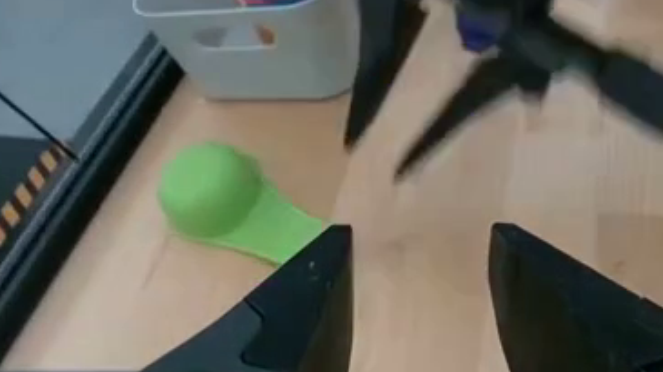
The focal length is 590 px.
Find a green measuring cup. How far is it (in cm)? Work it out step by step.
Pixel: (226, 207)
Edges: (206, 241), (262, 177)
Span in pixels = sqrt((262 - 206)^2 + (241 - 177)^2) = 85 px
Actual span ≈ 4.9 cm
Depth = focal length * actual span / span in pixels = 590 * 4.9 / 85 = 34.0 cm
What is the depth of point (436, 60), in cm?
39.2
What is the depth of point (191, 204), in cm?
33.1
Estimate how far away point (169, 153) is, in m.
0.396
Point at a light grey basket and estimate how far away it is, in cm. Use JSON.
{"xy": [258, 53], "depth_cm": 36.2}
